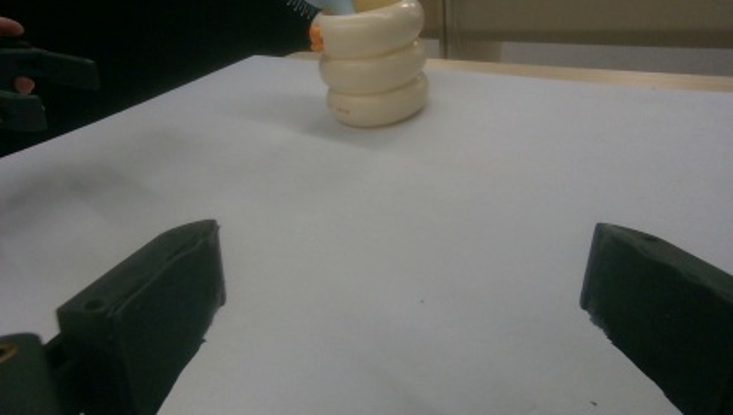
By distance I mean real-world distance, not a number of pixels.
As the crow flies, the spot at (296, 66) to the spot at (132, 99) is 25.5 cm.
For the spot at (132, 99) versus the spot at (640, 146), closer to the camera is the spot at (640, 146).
The depth of the spot at (180, 47) is 59.3 cm.
